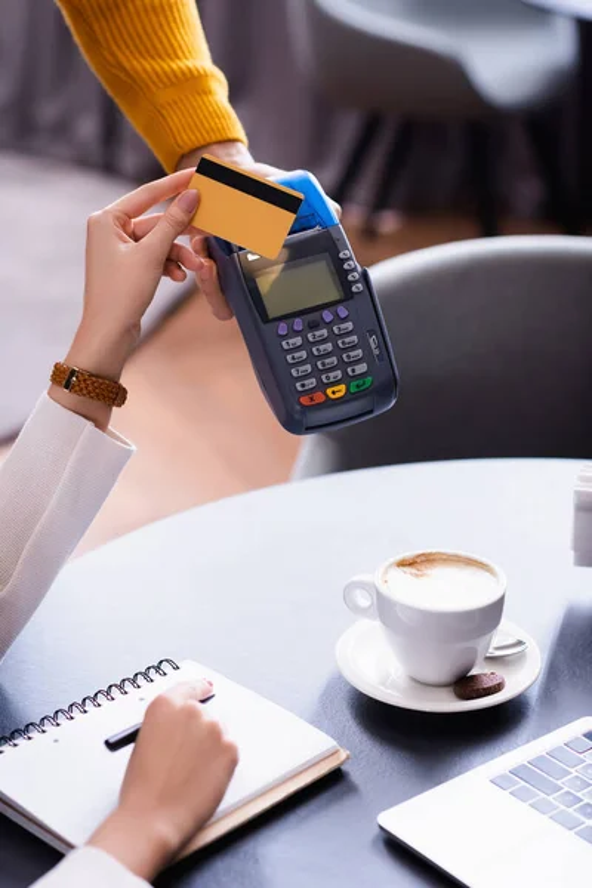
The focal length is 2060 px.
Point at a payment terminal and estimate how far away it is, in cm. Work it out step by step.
Location: (310, 321)
Edges: (277, 179), (342, 425)
Span in the image = sqrt((342 - 277)^2 + (425 - 179)^2) = 254 px
Real span ≈ 20.2 cm
Distance from the camera = focal length * real span / span in the image = 2060 * 20.2 / 254 = 163.8 cm
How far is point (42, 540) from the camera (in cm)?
158.0
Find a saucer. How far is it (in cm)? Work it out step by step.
Location: (415, 694)
Edges: (338, 665), (536, 678)
Span in the image = sqrt((536 - 338)^2 + (678 - 665)^2) = 198 px
Real span ≈ 14.7 cm
Distance from the camera = focal length * real span / span in the image = 2060 * 14.7 / 198 = 152.9 cm
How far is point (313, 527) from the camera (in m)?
1.75
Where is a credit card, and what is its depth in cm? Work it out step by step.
Location: (243, 207)
Edges: (193, 178), (287, 233)
Span in the image = sqrt((287 - 193)^2 + (233 - 178)^2) = 109 px
Real span ≈ 8.3 cm
Distance from the camera = focal length * real span / span in the image = 2060 * 8.3 / 109 = 156.9 cm
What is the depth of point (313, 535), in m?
1.74
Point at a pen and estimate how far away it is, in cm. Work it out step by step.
Location: (132, 733)
Edges: (105, 745), (215, 694)
Span in the image = sqrt((215 - 105)^2 + (745 - 694)^2) = 121 px
Real span ≈ 8.4 cm
Distance from the camera = focal length * real span / span in the image = 2060 * 8.4 / 121 = 143.0 cm
